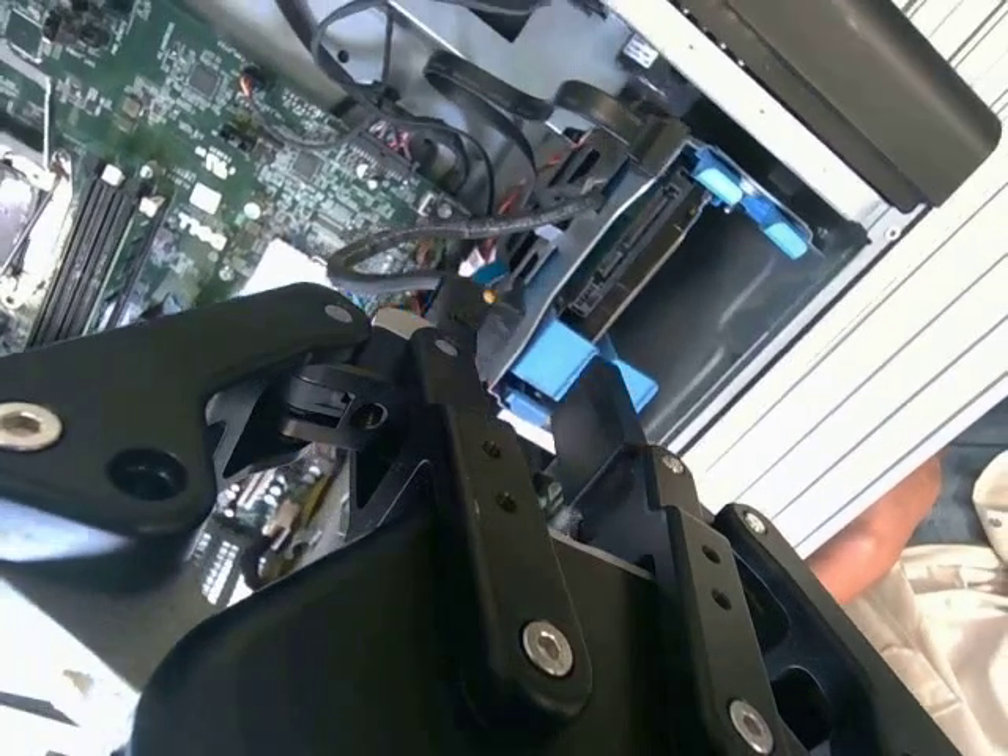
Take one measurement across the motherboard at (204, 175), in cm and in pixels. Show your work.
Real size ≈ 18.7 cm
Edges: (49, 175), (419, 175)
Size in the image = 419 - 49 = 370 px
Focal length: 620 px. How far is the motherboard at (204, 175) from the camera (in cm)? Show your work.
Depth = focal length * real size / size in the image = 620 * 18.7 / 370 = 31.3 cm
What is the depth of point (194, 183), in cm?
32.1
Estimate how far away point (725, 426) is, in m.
0.437
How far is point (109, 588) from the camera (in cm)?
6.2
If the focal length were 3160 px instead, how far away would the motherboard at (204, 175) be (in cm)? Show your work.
Depth = focal length * real size / size in the image = 3160 * 18.7 / 370 = 159.7 cm
